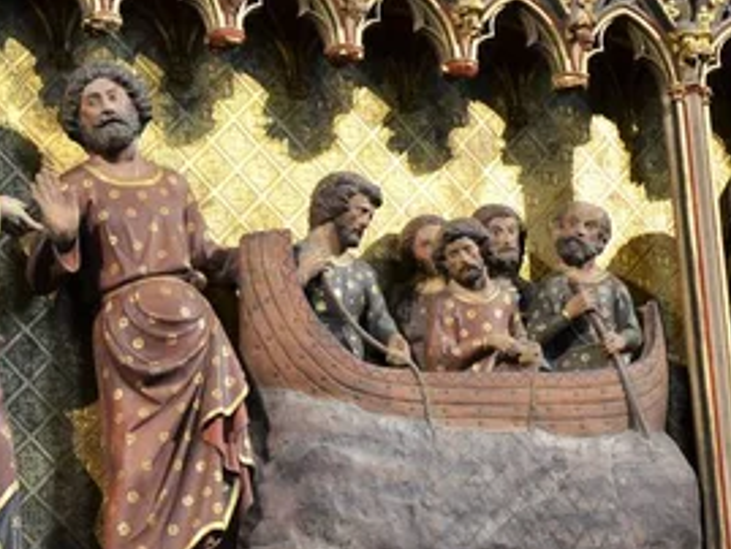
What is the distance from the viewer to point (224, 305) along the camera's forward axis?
45.0 feet

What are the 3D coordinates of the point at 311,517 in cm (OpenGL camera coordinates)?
(-21, -92, -1305)

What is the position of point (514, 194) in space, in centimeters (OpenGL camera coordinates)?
(64, 34, -1474)

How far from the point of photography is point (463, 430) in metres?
13.6

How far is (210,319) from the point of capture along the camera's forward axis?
13.2m

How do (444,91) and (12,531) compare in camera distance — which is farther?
(444,91)

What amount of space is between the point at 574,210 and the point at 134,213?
2120 mm

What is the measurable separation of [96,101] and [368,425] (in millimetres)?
1635

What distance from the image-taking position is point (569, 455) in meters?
13.7

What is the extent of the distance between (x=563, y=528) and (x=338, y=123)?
2069 millimetres

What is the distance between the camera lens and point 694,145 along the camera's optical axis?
14631mm

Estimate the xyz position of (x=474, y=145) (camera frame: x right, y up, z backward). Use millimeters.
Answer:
(463, 550, -14741)

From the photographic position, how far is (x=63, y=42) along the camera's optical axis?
45.5 feet

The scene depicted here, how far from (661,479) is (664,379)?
54 centimetres

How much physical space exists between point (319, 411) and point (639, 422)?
148 centimetres

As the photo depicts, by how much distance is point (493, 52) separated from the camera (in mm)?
14846

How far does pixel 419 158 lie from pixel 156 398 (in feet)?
6.94

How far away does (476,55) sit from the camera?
1427 cm

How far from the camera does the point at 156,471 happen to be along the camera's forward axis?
509 inches

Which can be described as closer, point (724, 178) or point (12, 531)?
point (12, 531)
